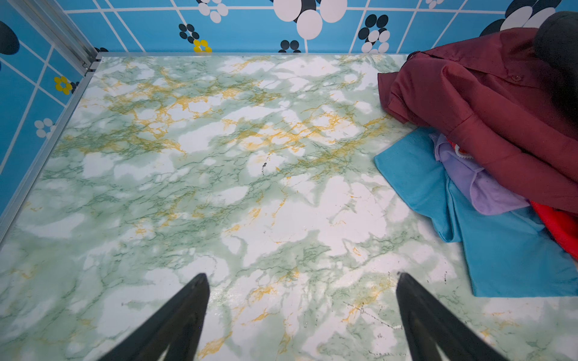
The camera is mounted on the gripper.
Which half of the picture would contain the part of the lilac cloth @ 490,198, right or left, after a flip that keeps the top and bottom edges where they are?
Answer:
Left.
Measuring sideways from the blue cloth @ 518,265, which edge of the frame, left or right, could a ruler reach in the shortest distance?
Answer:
Right.
